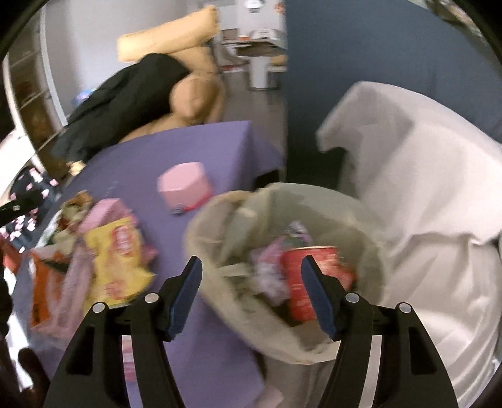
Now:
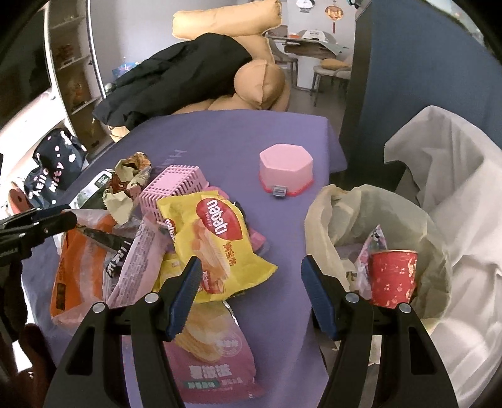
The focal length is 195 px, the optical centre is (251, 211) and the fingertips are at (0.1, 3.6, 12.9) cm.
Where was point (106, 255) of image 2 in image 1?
[63, 279]
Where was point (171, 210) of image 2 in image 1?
[93, 239]
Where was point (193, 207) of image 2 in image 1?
[107, 235]
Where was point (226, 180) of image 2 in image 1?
[144, 204]
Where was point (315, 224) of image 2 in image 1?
[190, 237]
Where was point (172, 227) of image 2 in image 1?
[95, 252]
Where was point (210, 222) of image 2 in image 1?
[119, 246]
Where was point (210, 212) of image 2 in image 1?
[119, 237]
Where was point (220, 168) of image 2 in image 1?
[141, 194]
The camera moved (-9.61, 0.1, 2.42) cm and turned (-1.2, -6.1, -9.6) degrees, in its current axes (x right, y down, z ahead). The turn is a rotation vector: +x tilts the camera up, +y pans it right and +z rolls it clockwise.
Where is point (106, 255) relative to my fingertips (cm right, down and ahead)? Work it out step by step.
Same point in image 1: (63, 279)
Lens distortion: too large to triangulate
Estimated depth: about 15.1 cm
Right of the camera: about -14.4 cm
Down from the camera: about 4.4 cm
From the fingertips = (right, down, depth) - fingertips = (-14.4, 4.4, 15.1) - (0.1, 3.6, 12.9) = (-14.5, 0.8, 2.2) cm
Between the fingers? no
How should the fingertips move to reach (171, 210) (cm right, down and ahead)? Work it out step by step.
Same point in image 1: (93, 239)
Lens distortion: too large to triangulate
Estimated depth: about 16.6 cm
Right of the camera: about -7.2 cm
Down from the camera: about -0.2 cm
From the fingertips = (right, down, depth) - fingertips = (-7.2, -0.2, 16.6) - (0.1, 3.6, 12.9) = (-7.3, -3.8, 3.7) cm
Between the fingers? no
